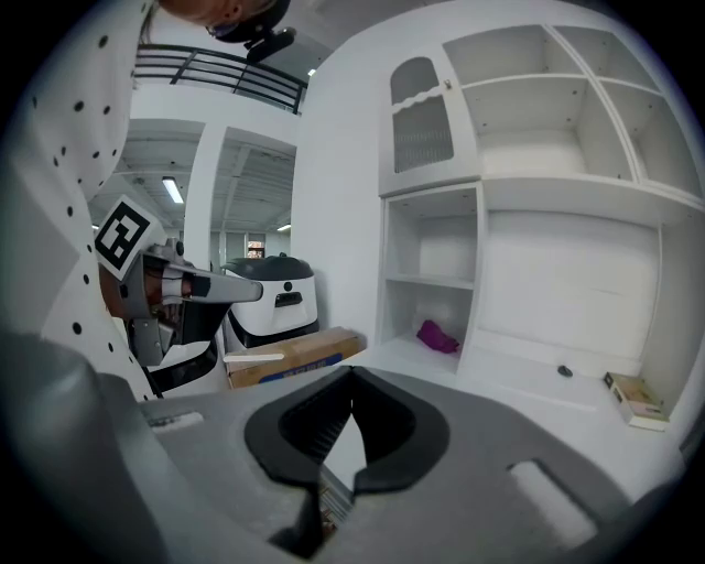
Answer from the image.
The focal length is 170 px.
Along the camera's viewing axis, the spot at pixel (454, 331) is 57.4 centimetres out.
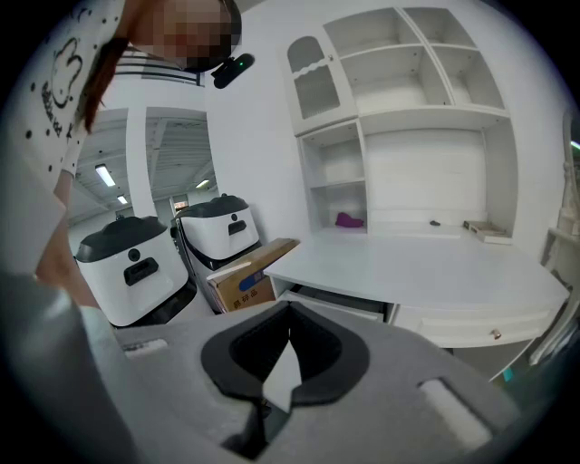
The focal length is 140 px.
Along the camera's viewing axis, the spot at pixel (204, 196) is 538.9 centimetres out.
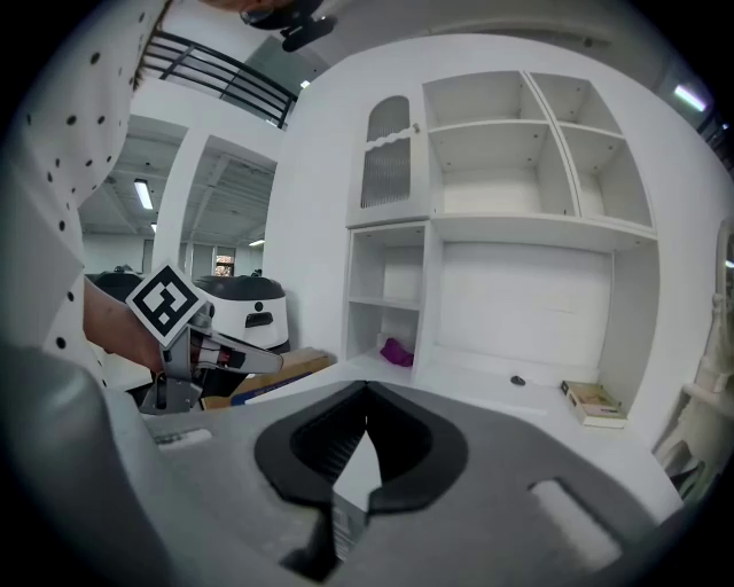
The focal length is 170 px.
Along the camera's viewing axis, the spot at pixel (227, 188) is 215.5 centimetres out.
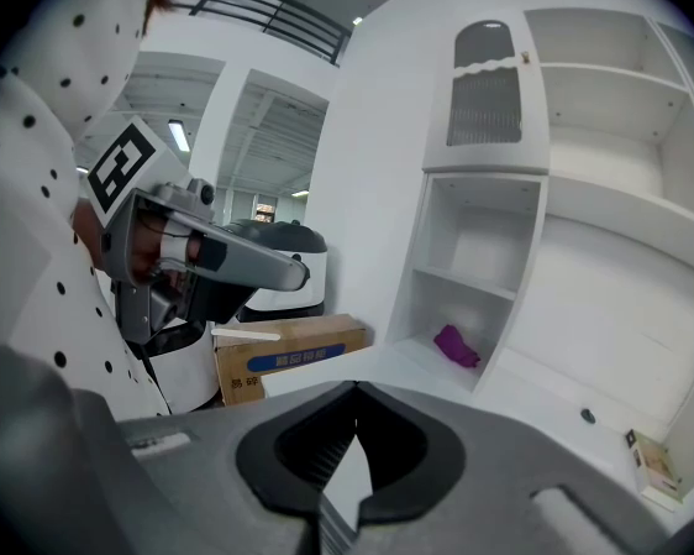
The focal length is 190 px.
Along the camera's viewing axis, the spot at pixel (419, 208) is 45.8 centimetres out.
